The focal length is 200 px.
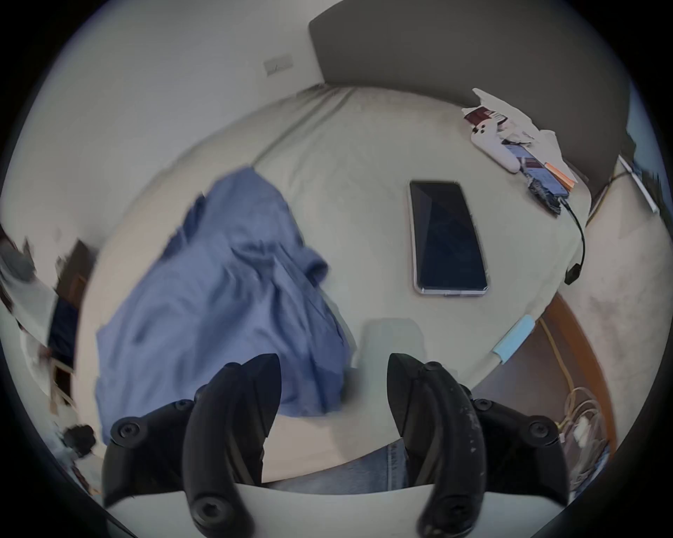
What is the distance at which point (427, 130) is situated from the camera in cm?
31.7

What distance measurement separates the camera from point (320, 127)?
16.46 inches

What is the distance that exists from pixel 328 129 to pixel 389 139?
0.17m

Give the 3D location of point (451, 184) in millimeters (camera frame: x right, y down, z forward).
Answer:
(151, -111, 218)

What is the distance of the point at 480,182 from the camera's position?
0.717 feet

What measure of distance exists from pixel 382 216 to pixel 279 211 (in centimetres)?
13.6

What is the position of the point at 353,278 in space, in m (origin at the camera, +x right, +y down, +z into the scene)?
(0.016, 0.009, 0.194)

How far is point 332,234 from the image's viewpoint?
22.6 centimetres

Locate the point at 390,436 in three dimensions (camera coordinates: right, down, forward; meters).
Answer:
(0.043, 0.132, 0.117)

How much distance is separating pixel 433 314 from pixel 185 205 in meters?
0.56

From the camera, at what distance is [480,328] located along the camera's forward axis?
13.9cm

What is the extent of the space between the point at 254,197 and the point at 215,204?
0.10 m

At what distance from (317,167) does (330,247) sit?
0.18 metres

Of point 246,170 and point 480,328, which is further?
point 246,170

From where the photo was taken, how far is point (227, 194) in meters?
0.33

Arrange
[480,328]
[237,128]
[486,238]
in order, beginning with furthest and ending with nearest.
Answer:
[237,128] > [486,238] > [480,328]

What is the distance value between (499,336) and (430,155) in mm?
281

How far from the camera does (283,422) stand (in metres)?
0.14

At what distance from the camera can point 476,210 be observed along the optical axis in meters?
0.20

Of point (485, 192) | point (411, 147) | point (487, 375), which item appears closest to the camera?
point (487, 375)

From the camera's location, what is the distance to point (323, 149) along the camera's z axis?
0.34 m

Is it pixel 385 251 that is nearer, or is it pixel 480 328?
pixel 480 328

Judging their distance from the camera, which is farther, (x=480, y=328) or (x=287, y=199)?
(x=287, y=199)
